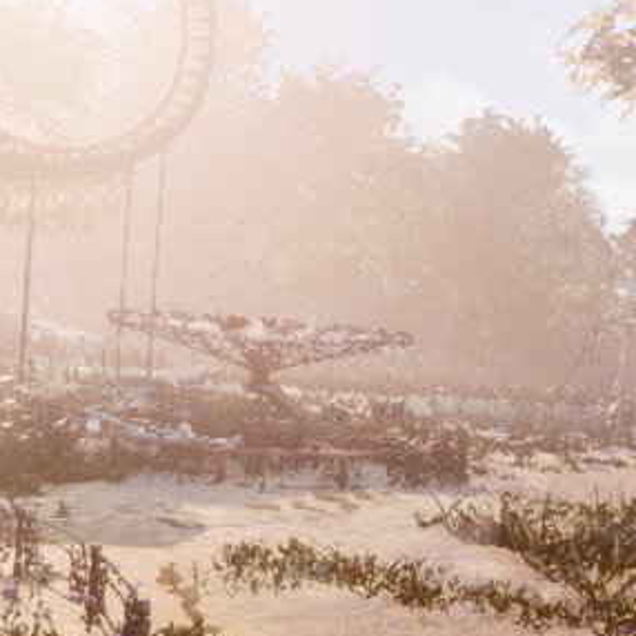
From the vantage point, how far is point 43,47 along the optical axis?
37.9m

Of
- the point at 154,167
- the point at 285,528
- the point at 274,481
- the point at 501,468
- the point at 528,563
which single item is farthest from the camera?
the point at 154,167

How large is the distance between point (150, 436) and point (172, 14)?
73.5 meters

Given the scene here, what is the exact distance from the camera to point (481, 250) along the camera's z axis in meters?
73.9

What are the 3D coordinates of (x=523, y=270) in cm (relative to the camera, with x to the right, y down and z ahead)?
(2143, -473, 7319)

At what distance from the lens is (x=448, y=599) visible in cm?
1008

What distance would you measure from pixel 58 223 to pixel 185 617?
36.8 meters

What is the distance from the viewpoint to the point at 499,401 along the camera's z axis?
4452cm

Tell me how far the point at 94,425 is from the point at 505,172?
66.2 m

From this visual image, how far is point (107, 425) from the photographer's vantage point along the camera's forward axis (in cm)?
2582

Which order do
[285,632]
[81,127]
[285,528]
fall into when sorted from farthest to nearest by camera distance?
1. [81,127]
2. [285,528]
3. [285,632]

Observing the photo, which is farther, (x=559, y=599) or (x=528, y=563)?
(x=528, y=563)

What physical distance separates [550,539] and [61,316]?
58.4 metres

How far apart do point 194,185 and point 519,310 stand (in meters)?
35.6

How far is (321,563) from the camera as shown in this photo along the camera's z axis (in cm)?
1150

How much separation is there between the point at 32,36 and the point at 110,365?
20.9 meters

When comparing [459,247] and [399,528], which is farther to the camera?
[459,247]

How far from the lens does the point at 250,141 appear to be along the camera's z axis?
8188cm

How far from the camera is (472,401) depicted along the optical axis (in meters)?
43.1

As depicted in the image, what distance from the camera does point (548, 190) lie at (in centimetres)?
7560

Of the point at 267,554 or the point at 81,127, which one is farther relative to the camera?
the point at 81,127

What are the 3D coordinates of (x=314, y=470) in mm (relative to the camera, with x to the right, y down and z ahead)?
(-61, 4593, 20940)

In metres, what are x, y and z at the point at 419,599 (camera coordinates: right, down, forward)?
(1.44, 3.99, 9.72)
